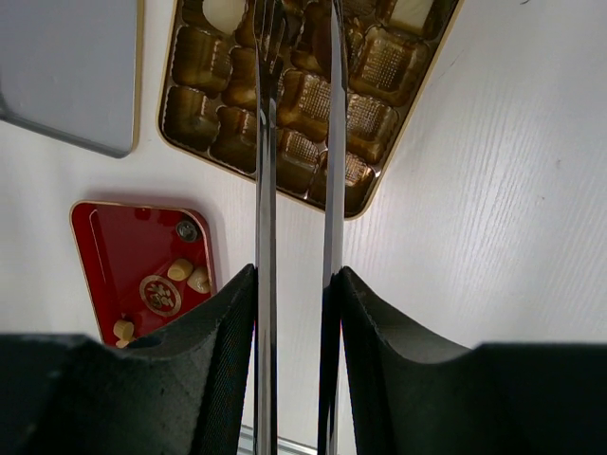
Between the spot at <335, 343> and the spot at <359, 165>, the lens is nearest to the spot at <335, 343>.
Of the spot at <135, 289> and the spot at <585, 142>, the shallower in depth is the spot at <585, 142>.
From the camera, the spot at <302, 410> is more distant than the spot at <505, 95> by 175 mm.
The distance between the lens and the spot at <19, 261> is 479 mm.
distance from the spot at <359, 165> to the spot at <585, 142> is roughly 166 mm
distance from the spot at <19, 261> to the spot at <135, 289> is roughly 177 mm
